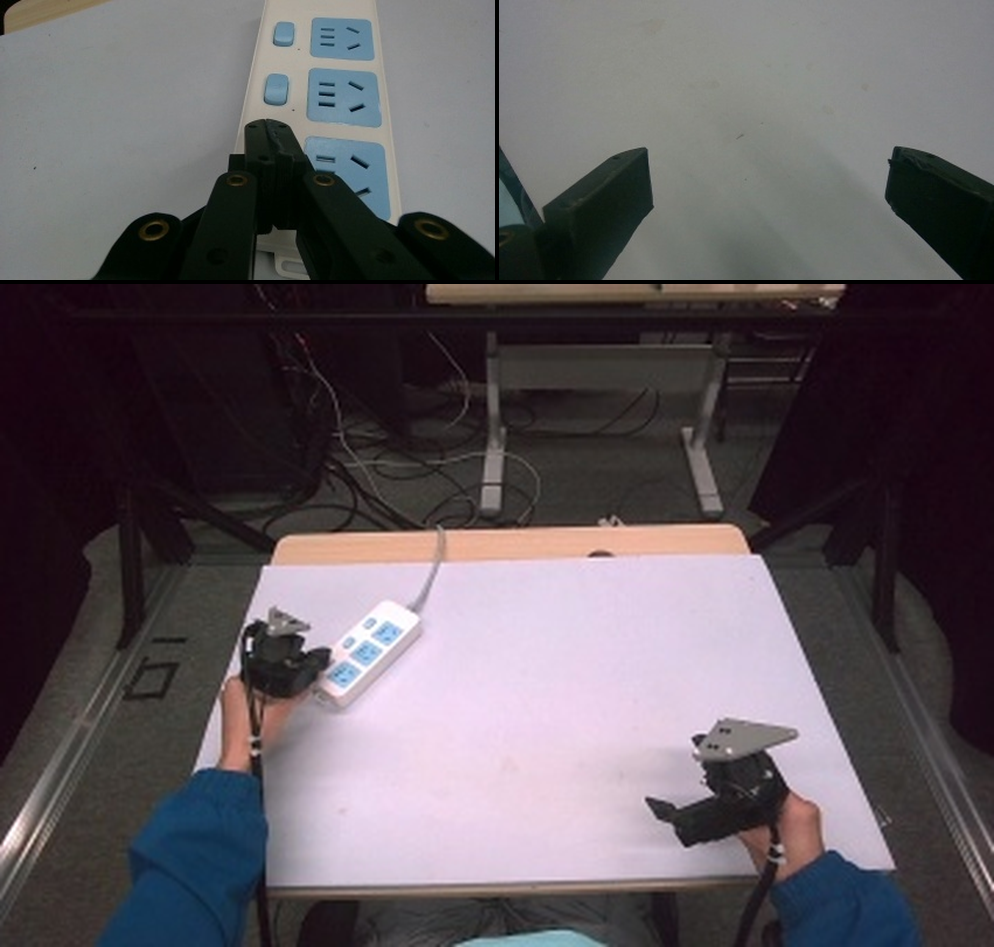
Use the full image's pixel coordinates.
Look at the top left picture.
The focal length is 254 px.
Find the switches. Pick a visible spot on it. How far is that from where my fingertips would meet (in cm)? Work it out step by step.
Where the fingertips would meet: pixel (270, 144), depth ≈ 11.2 cm
Switches: pixel (277, 90), depth ≈ 12.8 cm
Forward = object depth − fingertip depth = 12.8 − 11.2 = 1.6 cm
Right of the fingertips ≈ 0.5 cm
Down from the fingertips ≈ -2.7 cm
Distance = √(forward² + right² + down²) = √(1.6² + 0.5² + (-2.7)²) = 3.2 cm
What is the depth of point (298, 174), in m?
0.08
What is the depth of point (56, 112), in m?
0.17
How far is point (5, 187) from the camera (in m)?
0.15
